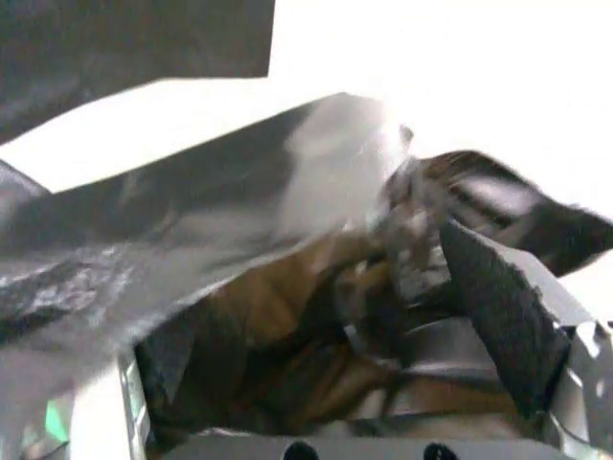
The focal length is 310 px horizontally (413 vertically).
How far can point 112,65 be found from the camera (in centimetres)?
31.6

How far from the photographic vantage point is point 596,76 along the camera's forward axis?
42.1 cm

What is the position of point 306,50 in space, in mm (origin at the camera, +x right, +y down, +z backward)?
(-1, -220, -501)

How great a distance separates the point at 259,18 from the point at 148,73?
136 millimetres

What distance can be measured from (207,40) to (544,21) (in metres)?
0.470

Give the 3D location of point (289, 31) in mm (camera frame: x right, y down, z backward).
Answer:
(-26, -226, -465)

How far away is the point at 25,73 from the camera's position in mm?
261

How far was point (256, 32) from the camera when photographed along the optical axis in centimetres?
38.1

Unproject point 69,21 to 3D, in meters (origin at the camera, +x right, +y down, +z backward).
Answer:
(-0.208, -0.139, -0.269)

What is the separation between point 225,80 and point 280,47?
108 millimetres

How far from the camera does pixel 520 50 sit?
0.475 metres

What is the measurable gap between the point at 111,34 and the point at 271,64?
225 millimetres

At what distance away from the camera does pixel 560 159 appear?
47.2 centimetres

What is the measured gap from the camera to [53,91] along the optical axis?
0.283 meters

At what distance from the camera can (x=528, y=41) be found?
1.528ft

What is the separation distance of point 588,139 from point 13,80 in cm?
67.2

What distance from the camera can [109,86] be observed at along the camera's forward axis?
12.81 inches
